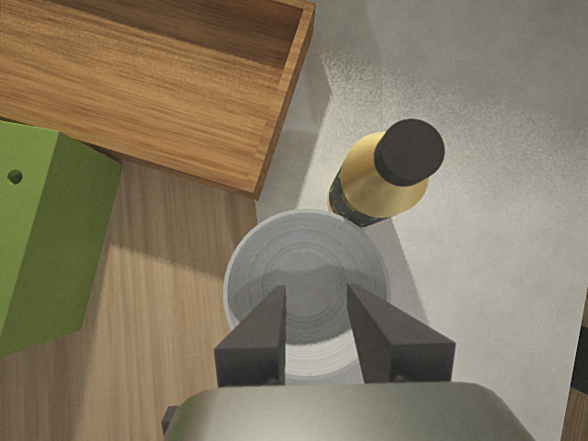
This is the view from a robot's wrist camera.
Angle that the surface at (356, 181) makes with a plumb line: 26 degrees
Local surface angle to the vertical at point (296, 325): 44 degrees
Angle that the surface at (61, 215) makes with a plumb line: 0 degrees
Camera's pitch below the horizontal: 83 degrees
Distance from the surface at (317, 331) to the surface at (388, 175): 14.8 centimetres
